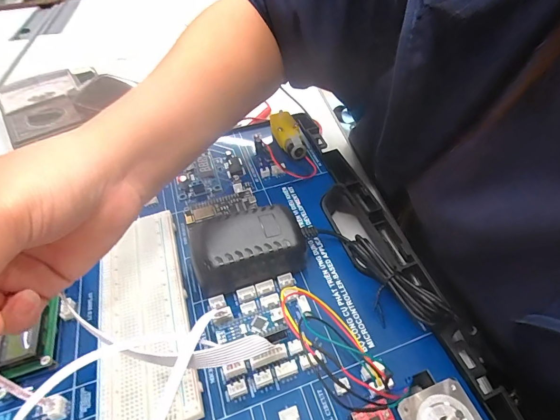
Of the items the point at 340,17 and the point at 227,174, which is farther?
the point at 227,174

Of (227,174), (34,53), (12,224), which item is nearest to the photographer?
(12,224)

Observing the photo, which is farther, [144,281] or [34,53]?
[34,53]

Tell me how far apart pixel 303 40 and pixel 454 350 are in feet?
0.795

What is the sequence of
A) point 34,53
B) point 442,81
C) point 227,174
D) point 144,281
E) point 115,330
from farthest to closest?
point 34,53 → point 227,174 → point 144,281 → point 115,330 → point 442,81

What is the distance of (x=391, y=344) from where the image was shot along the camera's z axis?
0.230m

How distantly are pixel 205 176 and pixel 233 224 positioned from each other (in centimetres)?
10.2

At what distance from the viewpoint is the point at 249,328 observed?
232 mm

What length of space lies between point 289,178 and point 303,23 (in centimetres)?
13.2

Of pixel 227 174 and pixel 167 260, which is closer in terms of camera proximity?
pixel 167 260

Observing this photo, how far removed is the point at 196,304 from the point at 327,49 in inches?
8.17

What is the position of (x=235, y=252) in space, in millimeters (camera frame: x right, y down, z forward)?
(-29, 29, 246)

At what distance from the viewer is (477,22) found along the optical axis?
178 mm

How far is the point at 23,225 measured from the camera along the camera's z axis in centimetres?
16.4

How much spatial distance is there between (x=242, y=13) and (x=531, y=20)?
8.06 inches

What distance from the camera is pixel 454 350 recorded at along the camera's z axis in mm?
223

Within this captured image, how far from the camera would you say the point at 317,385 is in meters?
0.217

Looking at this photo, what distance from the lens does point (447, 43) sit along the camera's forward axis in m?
0.191

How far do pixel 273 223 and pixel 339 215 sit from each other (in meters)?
0.114

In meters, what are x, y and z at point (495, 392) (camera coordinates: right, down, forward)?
(0.126, 0.107, 0.202)

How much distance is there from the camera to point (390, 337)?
0.764 ft

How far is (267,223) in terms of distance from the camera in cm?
26.3

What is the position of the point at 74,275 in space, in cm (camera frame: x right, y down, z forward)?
(-11.7, 3.8, 21.8)
